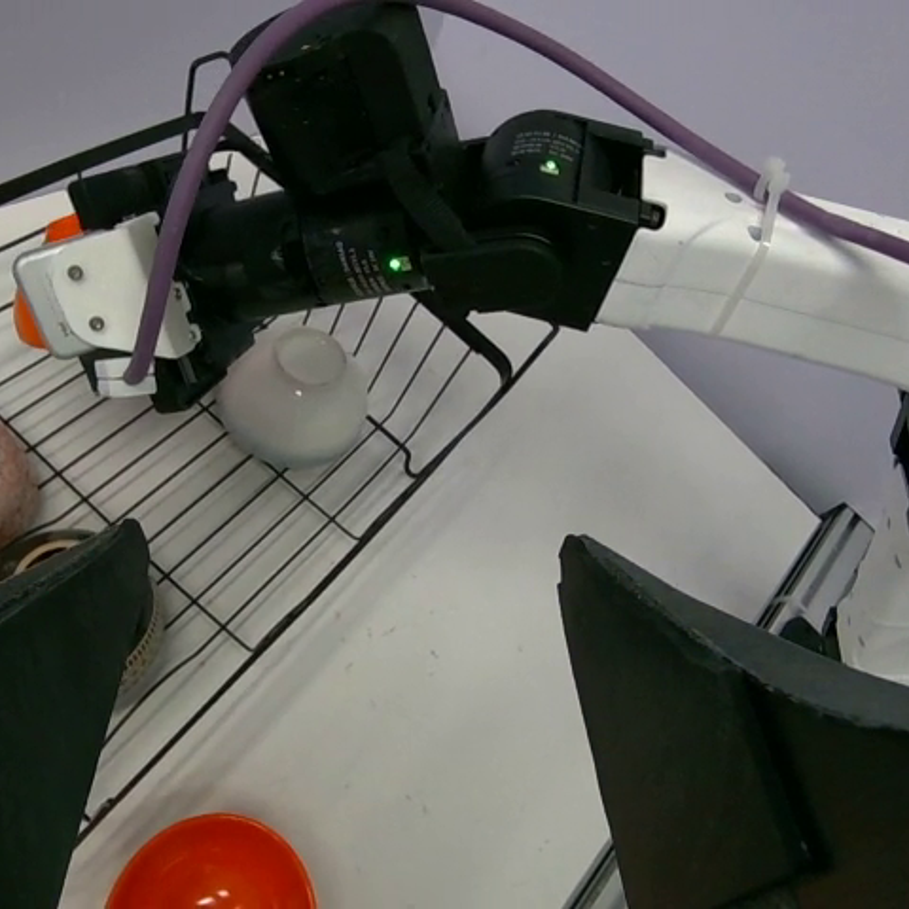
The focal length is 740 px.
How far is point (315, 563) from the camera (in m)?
0.561
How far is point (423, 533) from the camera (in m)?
0.609
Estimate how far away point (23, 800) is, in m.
0.101
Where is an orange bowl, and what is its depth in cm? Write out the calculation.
Position in the image: (213, 860)
Endpoints: (131, 861), (300, 861)
Apparent size = 300 − 131 = 169 px
Real size ≈ 9.0 cm
Distance from the camera = focal length × real size / apparent size = 740 × 9.0 / 169 = 39.4 cm
